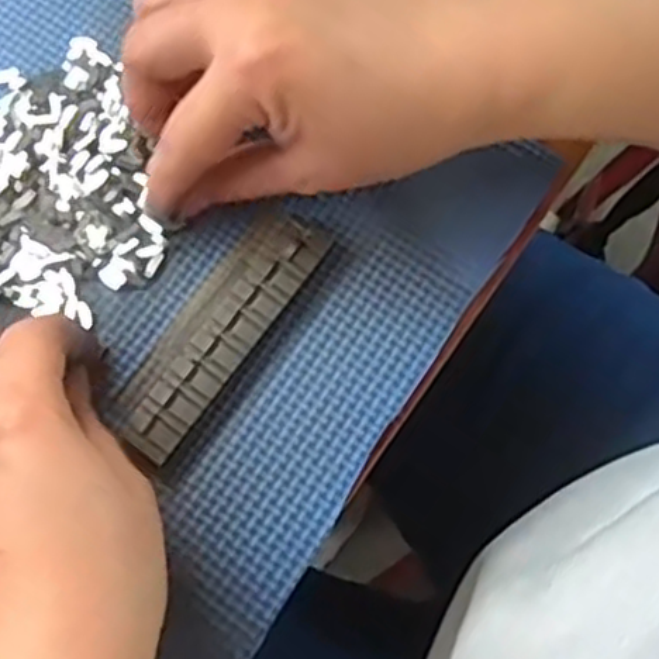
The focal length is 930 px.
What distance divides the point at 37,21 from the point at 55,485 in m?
0.212

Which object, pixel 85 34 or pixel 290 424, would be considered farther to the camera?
pixel 85 34

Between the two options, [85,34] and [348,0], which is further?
[85,34]

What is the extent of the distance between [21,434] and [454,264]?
0.551ft

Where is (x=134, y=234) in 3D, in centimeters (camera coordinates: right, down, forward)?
(-7.2, -3.5, 33.8)

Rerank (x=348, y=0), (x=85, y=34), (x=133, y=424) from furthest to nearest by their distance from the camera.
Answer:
(x=85, y=34) > (x=133, y=424) > (x=348, y=0)

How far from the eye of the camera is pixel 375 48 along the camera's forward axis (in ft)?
0.916

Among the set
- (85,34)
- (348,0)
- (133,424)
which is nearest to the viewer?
(348,0)

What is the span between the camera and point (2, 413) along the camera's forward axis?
24.9 cm

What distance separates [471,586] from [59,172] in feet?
0.773

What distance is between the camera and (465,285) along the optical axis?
341mm

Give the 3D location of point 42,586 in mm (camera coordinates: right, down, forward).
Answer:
(-72, 64, 232)

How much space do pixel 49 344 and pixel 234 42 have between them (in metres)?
0.106

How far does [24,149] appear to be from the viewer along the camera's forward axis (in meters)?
0.340

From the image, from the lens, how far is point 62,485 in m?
0.244

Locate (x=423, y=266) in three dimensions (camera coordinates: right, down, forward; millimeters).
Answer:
(33, -23, 342)

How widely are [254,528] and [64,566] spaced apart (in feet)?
0.300

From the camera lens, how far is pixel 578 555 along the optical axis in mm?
371

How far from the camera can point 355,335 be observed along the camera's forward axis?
1.111 ft

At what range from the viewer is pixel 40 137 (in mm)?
345

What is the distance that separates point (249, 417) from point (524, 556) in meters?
0.137

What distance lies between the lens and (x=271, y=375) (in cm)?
33.3
